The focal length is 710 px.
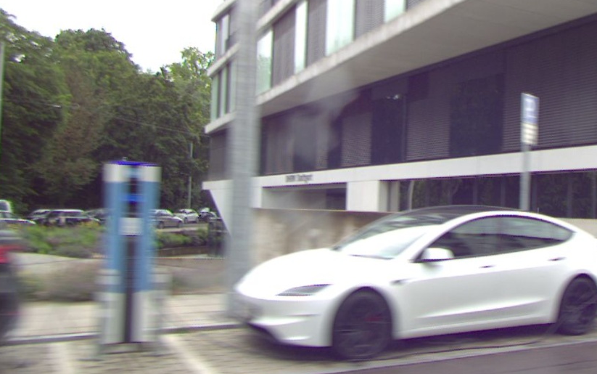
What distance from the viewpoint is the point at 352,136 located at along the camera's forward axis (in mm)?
28472

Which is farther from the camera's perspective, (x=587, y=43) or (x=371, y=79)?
(x=371, y=79)

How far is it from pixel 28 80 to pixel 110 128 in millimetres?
17707

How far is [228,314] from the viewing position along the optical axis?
341 inches

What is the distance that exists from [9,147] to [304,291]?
53912 millimetres

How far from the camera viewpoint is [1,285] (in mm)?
5896

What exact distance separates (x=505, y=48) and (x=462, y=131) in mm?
2919

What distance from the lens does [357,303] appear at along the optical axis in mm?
6951

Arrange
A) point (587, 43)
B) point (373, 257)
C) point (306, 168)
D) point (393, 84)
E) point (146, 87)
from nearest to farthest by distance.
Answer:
1. point (373, 257)
2. point (587, 43)
3. point (393, 84)
4. point (306, 168)
5. point (146, 87)

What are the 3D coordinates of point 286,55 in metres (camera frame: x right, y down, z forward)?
(-0.40, -5.40, 31.09)

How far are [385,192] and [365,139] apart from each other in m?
2.66

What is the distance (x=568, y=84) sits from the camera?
16798mm

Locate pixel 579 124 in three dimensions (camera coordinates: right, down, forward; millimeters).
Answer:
(6785, -1458, 16408)

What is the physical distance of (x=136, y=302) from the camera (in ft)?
23.8

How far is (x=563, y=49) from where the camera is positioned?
1703cm

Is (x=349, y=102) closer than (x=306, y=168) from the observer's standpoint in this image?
Yes

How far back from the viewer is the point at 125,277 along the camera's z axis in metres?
7.14

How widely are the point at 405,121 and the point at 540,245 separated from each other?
16815 millimetres

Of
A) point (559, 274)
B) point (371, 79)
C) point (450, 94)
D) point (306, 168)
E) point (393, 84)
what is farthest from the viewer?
point (306, 168)

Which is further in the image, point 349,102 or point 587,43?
point 349,102

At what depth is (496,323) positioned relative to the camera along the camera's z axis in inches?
315

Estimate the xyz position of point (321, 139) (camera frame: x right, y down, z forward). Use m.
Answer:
(1.09, -2.02, 31.31)

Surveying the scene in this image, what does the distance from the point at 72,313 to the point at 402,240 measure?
3863 millimetres
